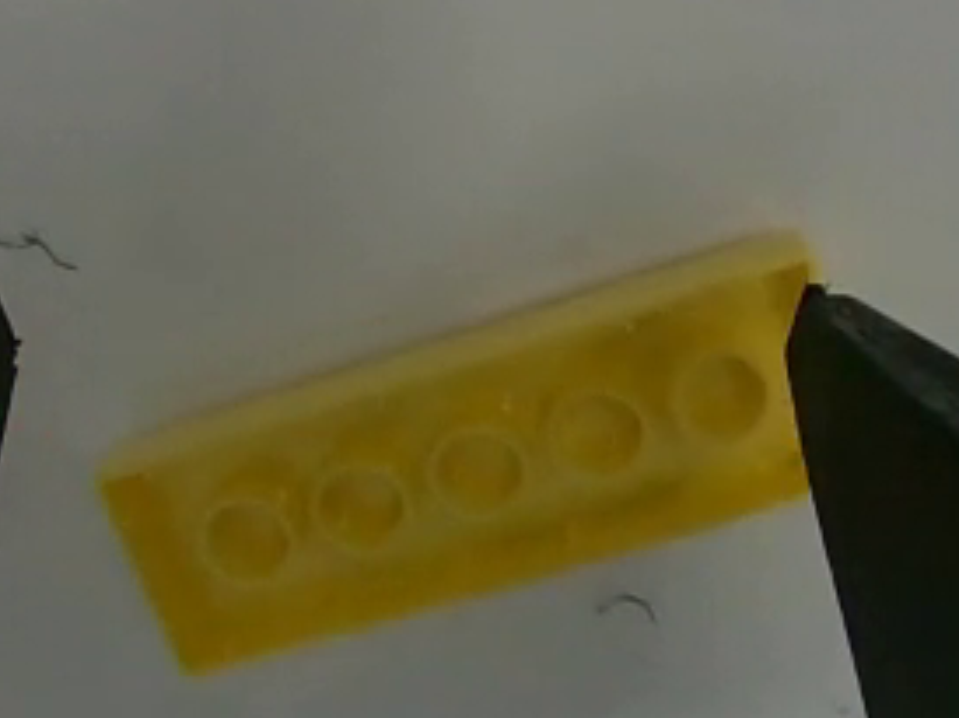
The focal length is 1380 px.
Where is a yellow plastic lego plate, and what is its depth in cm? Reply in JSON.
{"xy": [526, 446], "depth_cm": 17.1}
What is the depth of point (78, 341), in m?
0.182
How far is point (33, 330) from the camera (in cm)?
18.2
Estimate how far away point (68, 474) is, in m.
0.187
